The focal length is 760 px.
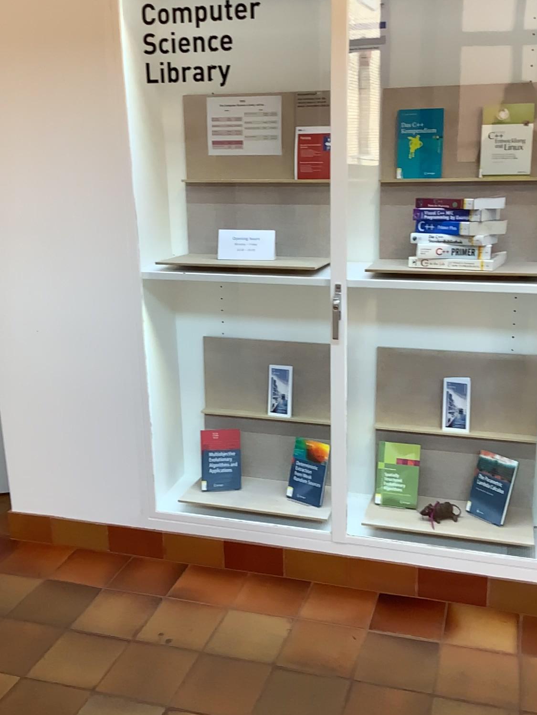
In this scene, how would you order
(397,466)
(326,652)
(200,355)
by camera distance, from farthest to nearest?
(200,355)
(397,466)
(326,652)

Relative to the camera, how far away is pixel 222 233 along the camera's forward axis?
291 centimetres

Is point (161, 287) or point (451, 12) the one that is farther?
point (161, 287)

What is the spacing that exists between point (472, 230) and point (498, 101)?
0.47 metres

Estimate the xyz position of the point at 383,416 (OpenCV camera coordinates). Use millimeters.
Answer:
(449, 230, 2965)

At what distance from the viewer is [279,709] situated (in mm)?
2225

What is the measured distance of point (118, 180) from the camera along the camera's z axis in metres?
2.68

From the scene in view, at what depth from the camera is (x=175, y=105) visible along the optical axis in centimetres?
291

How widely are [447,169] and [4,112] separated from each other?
161 centimetres

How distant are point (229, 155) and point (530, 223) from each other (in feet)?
3.75

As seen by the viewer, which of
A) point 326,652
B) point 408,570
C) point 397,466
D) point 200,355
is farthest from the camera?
point 200,355

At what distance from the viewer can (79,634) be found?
2595 millimetres

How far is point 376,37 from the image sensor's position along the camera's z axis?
2.54 m

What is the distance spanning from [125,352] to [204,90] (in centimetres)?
104

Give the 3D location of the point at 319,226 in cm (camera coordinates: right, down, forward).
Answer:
(19, -49, 283)

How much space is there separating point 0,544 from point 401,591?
1.63 metres

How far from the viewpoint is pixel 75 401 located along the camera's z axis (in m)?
3.01

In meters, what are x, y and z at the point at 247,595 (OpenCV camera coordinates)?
(-0.08, 0.87, 2.80)

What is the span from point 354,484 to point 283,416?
0.45 metres

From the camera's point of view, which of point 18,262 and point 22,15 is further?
point 18,262

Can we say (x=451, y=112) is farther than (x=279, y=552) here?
No

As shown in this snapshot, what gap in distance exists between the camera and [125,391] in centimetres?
291

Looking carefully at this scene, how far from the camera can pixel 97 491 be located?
3.10m
